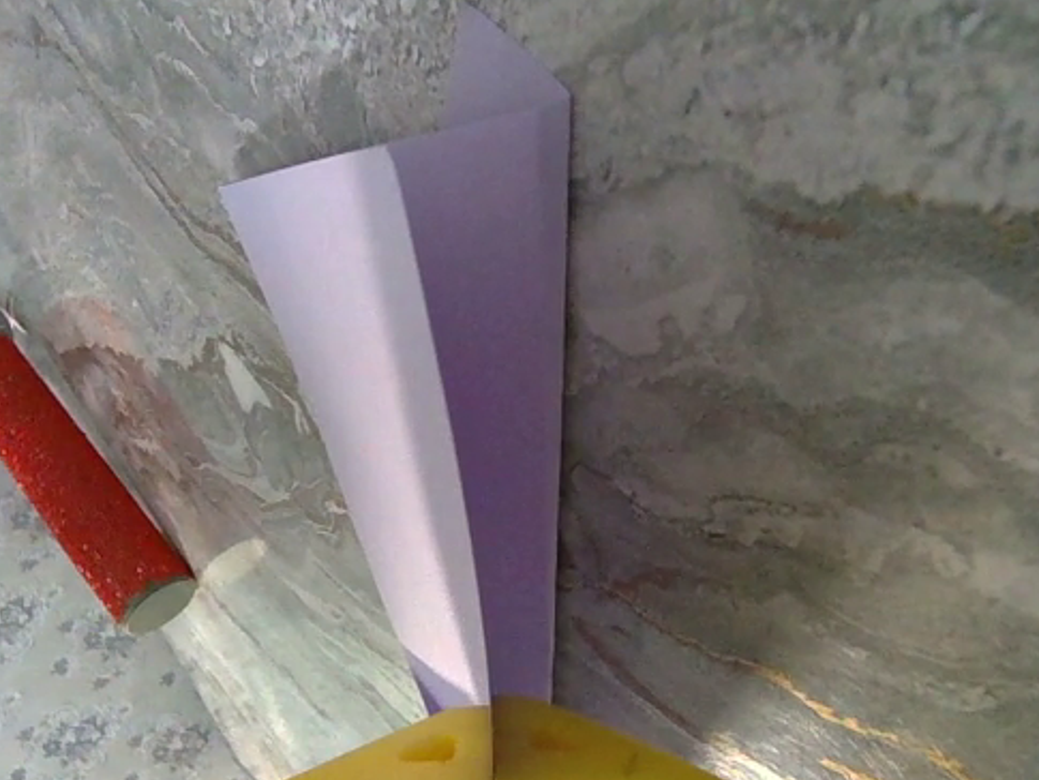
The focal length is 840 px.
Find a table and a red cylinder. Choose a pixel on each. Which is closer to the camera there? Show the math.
Table: pixel (909, 341), depth ≈ 6.2 cm
Red cylinder: pixel (63, 474), depth ≈ 40.2 cm
Comparison: 6.2 < 40.2
Closer to the camera: table
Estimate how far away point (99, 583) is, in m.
0.382
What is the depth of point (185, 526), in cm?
35.0
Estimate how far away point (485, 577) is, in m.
0.113
